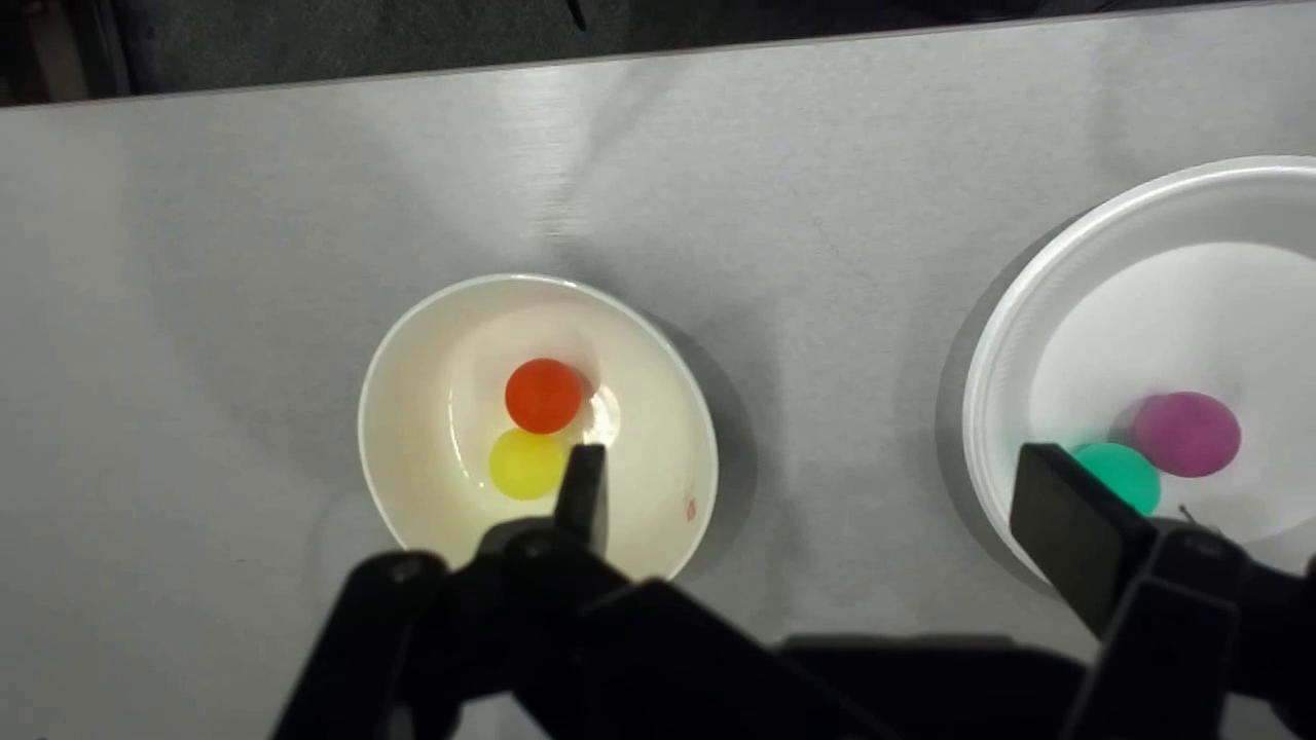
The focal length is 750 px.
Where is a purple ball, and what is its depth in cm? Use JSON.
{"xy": [1185, 424], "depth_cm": 34.0}
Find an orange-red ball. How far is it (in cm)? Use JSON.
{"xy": [541, 397], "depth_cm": 39.3}
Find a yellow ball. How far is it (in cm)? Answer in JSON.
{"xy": [527, 455], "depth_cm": 39.6}
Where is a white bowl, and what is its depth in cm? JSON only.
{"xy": [500, 320], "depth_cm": 39.2}
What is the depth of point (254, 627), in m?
0.51
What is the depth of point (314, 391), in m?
0.45
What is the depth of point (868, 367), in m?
0.39
